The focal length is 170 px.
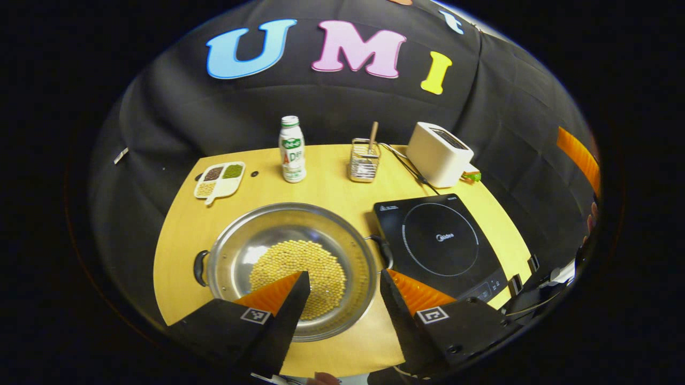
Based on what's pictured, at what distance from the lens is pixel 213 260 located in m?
0.208

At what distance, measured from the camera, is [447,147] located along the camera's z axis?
0.401m

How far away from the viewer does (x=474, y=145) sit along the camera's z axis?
0.809 meters

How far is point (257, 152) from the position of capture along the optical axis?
57.8 cm

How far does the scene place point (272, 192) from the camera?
435mm

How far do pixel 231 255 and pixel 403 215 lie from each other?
35.7 cm

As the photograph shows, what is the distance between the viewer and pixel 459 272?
0.793ft

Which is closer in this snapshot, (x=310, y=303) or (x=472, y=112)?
(x=310, y=303)

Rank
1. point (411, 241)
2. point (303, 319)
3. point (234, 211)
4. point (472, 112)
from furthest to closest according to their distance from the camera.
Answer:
point (472, 112) → point (234, 211) → point (411, 241) → point (303, 319)

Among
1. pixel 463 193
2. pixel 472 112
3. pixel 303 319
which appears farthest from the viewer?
pixel 472 112

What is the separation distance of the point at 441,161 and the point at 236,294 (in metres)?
0.612

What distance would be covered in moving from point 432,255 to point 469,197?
14.35 inches

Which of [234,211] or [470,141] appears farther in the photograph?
[470,141]

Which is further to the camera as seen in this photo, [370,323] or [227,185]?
[227,185]

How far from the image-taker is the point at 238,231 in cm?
27.5

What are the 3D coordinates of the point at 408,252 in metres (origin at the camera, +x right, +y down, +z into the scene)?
(0.122, 0.119, 0.282)

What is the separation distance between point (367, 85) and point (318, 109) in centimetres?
23.2

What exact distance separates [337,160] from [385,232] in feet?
1.164

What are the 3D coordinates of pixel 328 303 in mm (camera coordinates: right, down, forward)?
(-24, 216, 242)

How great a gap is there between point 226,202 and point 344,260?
1.149 feet

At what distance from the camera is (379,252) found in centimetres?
32.6

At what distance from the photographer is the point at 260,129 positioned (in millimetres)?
573

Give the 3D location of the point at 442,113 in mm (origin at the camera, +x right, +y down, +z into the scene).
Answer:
(568, -527, 742)
